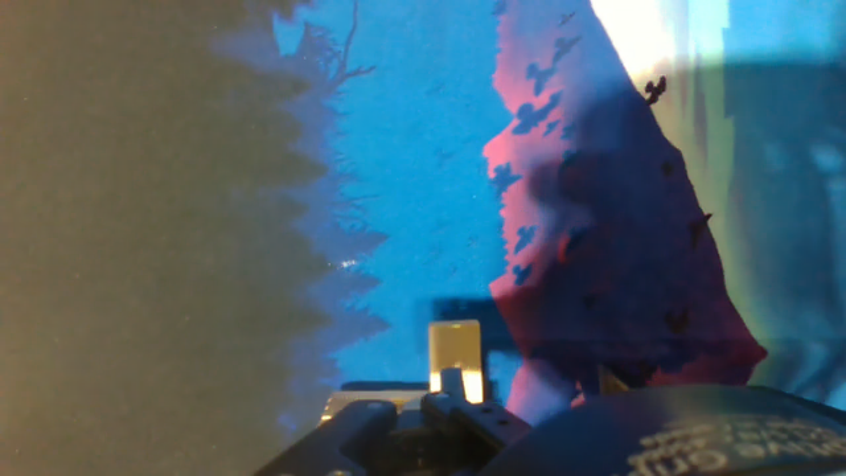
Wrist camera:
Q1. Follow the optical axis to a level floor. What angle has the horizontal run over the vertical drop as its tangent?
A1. 0 deg

